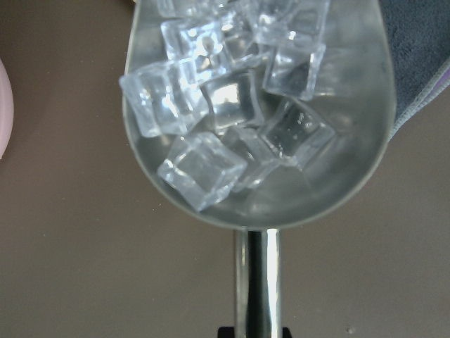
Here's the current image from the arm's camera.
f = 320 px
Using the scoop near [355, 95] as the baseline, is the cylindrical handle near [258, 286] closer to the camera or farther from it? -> closer
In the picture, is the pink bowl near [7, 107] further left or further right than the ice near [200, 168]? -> left
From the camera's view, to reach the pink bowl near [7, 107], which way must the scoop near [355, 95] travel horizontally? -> left
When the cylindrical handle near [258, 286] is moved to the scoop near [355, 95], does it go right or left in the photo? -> right
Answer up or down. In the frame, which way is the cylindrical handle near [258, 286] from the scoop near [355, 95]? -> down
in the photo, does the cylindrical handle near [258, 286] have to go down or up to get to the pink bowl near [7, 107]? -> up
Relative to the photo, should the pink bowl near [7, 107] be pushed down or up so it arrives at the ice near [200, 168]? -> down
